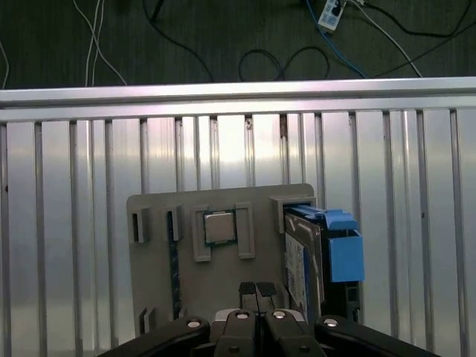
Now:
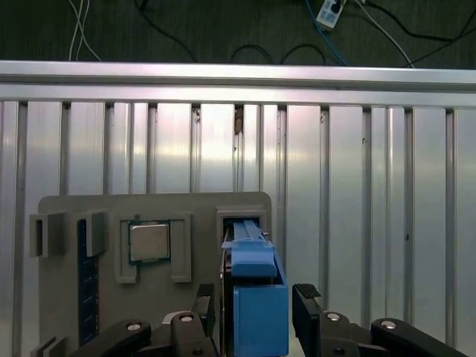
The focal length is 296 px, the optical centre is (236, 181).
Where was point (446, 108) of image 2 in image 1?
[450, 108]
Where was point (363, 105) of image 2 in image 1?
[382, 110]
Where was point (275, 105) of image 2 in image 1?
[312, 113]
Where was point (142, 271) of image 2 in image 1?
[214, 252]
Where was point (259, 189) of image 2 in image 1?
[302, 182]
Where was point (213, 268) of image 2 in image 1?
[270, 246]
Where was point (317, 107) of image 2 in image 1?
[346, 113]
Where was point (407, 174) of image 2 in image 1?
[421, 164]
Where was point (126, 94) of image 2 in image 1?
[191, 109]
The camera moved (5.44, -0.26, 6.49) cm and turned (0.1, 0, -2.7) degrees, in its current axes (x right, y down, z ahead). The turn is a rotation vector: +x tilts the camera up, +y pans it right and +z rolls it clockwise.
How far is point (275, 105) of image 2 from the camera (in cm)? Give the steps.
Match in image 1: (312, 113)
Lens distortion: small
Corrected for the turn = (312, 113) rotated by (-0.1, 0, 2.7) degrees = (315, 117)
Parallax in x = 315 - 275 = 40 px
Pixels from centre = 315 - 236 = 79 px
Depth = (focal length * move right - pixels from centre * move ahead) / parallax = (296 * 5.44 - 79 * 6.49) / 40 = (1610.24 - 512.71) / 40 = 1097.53 / 40 = 27.4 cm
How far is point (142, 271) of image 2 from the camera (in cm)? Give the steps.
Match in image 1: (214, 252)
Lens distortion: small
Corrected for the turn = (214, 252) rotated by (-0.1, 0, 2.7) degrees = (211, 251)
Parallax in x = 211 - 142 = 69 px
Pixels from centre = 211 - 236 = -25 px
Depth = (focal length * move right - pixels from centre * move ahead) / parallax = (296 * 5.44 - (-25) * 6.49) / 69 = (1610.24 - (-162.25)) / 69 = 1772.49 / 69 = 25.7 cm
